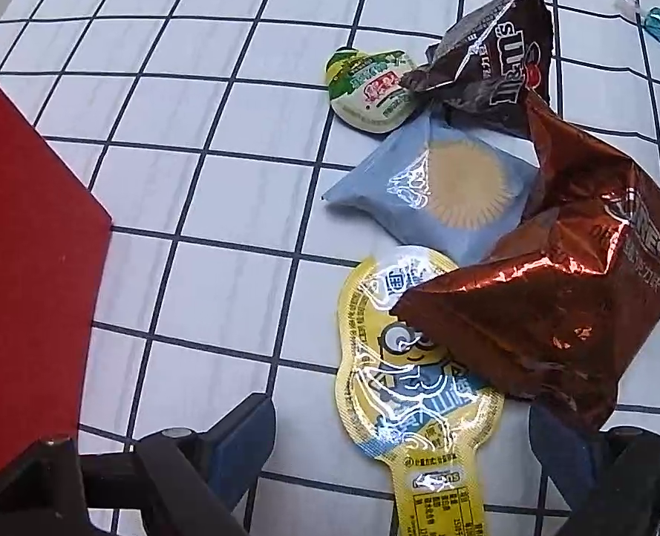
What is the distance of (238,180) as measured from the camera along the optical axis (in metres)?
0.213

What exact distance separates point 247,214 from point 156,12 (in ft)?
0.436

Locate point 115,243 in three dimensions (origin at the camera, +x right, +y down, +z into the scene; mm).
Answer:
(-85, -9, 208)

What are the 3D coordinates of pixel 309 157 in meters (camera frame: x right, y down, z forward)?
(-0.009, -0.043, 0.215)

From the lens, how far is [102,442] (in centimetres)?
18.1

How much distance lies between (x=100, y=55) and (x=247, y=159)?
4.28 inches

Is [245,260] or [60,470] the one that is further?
[245,260]

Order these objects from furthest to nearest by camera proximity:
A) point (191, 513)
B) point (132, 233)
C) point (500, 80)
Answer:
point (132, 233)
point (500, 80)
point (191, 513)

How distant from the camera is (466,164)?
0.619ft

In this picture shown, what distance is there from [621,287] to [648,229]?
2.2 cm

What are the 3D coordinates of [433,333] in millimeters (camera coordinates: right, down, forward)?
(29, 18, 151)

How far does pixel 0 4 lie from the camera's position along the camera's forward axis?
276 mm

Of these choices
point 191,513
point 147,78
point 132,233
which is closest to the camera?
point 191,513

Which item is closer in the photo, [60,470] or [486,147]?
[60,470]

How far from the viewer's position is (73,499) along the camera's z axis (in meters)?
0.074

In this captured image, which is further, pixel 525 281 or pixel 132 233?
pixel 132 233

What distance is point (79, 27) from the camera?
256 millimetres

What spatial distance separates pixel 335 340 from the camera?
18.8 centimetres

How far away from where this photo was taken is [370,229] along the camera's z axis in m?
0.202

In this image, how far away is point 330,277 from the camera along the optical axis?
0.196 metres

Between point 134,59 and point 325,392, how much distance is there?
18.0cm

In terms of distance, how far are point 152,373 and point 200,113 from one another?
0.359 feet

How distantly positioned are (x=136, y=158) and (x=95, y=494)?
0.163 m
